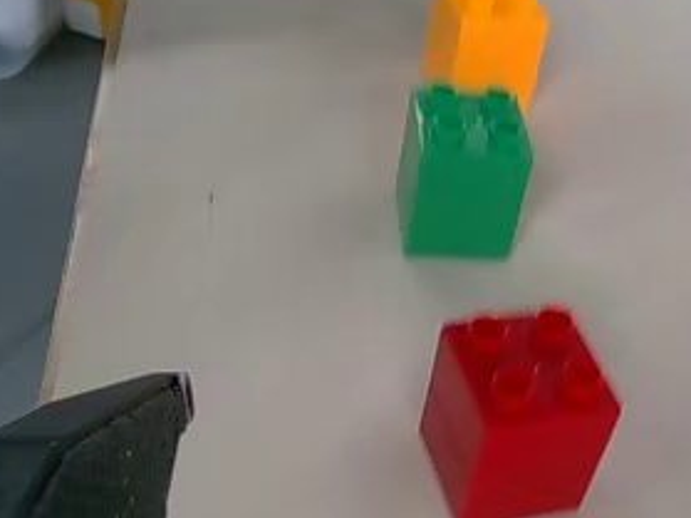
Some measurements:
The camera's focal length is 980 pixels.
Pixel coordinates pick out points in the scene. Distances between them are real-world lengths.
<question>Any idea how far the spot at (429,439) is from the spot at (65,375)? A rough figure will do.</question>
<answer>9 cm</answer>
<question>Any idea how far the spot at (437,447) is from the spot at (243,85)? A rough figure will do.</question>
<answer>17 cm</answer>
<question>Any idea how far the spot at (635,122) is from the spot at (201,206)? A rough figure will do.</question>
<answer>16 cm</answer>
